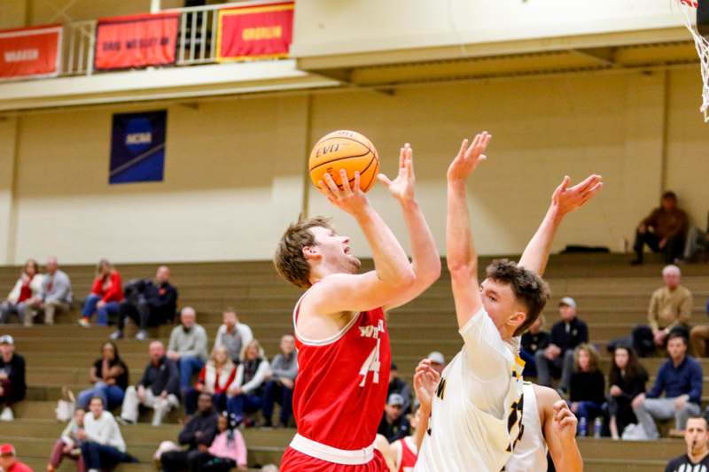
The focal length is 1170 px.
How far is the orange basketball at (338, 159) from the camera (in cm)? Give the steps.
Endpoints: (308, 163), (379, 162)
True size ≈ 30.7 cm
Size in the image = √((379 - 308)² + (163 - 162)²) = 71 px
Depth = focal length · true size / size in the image = 1170 · 30.7 / 71 = 505.9 cm
